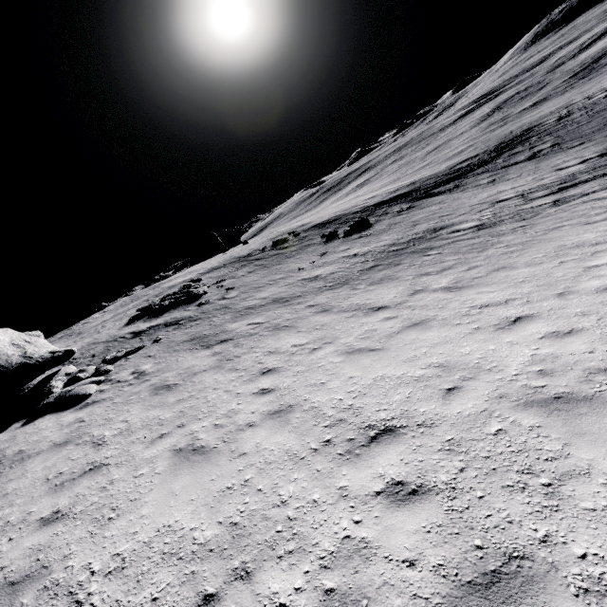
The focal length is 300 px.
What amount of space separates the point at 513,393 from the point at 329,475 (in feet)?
9.61

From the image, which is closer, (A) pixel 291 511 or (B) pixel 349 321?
(A) pixel 291 511

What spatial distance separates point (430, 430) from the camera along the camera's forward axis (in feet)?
14.2

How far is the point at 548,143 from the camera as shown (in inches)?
941

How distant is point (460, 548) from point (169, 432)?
5955 millimetres

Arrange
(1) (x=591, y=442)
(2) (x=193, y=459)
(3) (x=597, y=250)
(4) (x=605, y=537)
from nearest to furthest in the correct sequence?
(4) (x=605, y=537)
(1) (x=591, y=442)
(2) (x=193, y=459)
(3) (x=597, y=250)

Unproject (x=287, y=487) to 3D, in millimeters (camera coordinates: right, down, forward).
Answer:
(-217, 2546, 4211)

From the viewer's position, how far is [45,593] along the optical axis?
3875 millimetres

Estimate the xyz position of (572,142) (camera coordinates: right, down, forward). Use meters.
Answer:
(19.20, -11.48, 21.67)

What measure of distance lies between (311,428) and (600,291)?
6604mm

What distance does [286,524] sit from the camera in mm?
3672

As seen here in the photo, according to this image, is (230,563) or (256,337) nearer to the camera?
(230,563)

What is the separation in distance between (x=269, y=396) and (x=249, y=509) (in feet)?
9.26

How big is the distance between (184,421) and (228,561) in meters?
3.95

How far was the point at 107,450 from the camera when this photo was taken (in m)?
6.75

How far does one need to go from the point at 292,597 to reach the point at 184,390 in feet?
21.5

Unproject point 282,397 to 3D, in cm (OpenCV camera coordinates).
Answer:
(-46, 204, 657)

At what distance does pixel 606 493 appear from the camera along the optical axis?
2.80m

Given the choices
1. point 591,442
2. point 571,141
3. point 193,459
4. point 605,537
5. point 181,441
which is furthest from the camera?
point 571,141

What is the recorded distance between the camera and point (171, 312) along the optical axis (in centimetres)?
1902

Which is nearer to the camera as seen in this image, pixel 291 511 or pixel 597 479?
pixel 597 479

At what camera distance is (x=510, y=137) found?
31172mm

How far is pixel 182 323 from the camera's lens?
52.6 ft
